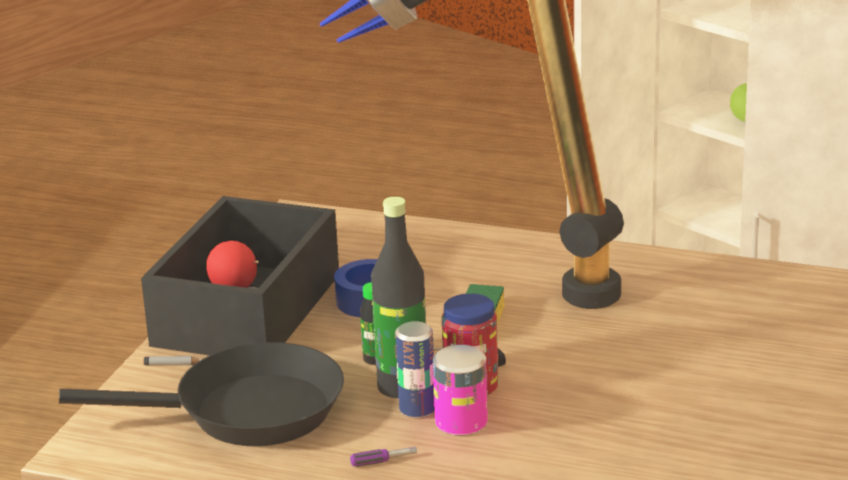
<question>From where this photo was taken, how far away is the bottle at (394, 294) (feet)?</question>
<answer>8.8 feet.</answer>
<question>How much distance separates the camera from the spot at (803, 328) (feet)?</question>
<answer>9.5 feet.</answer>
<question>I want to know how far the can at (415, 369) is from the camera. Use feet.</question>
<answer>8.7 feet.</answer>
